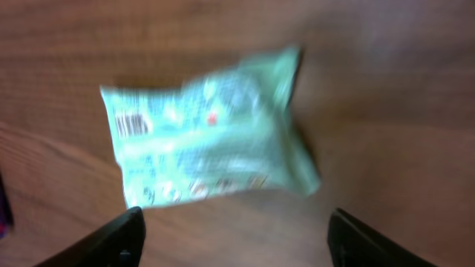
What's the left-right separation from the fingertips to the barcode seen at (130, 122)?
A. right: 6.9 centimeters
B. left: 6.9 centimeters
B.
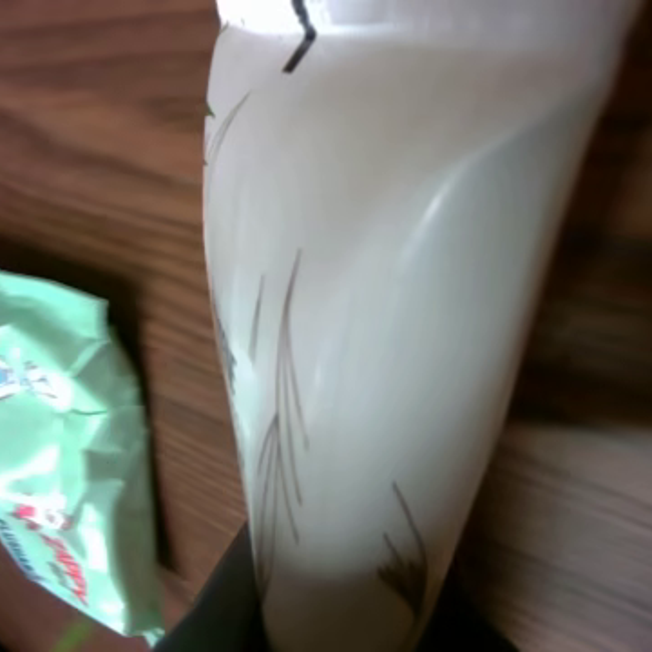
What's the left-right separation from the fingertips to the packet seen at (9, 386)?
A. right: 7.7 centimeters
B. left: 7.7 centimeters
B.
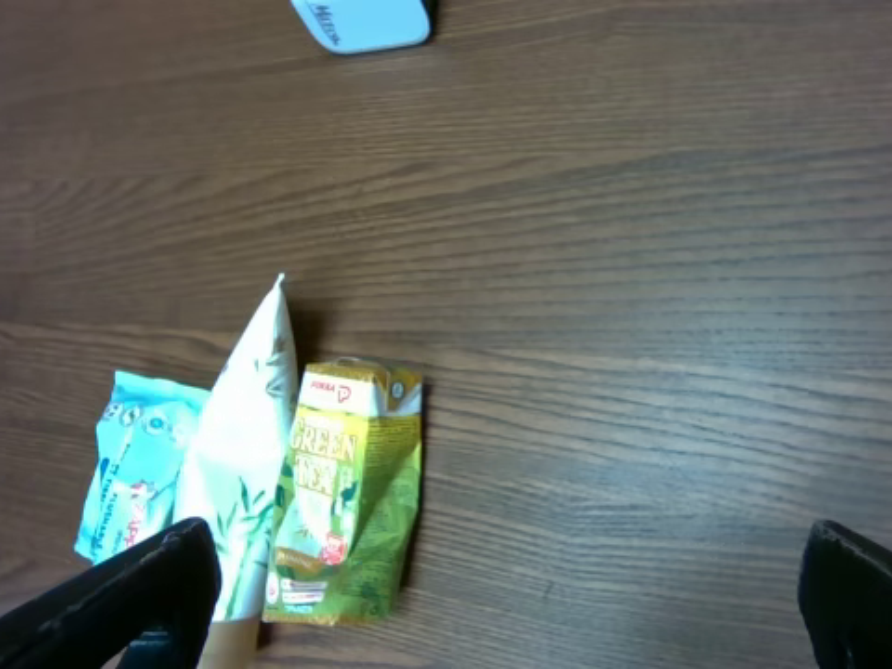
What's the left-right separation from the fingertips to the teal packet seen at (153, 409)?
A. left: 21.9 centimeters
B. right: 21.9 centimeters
A.
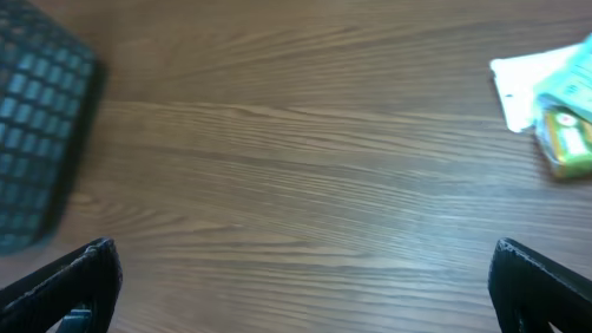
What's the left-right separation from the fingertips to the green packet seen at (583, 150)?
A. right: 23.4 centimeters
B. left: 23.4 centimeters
A.
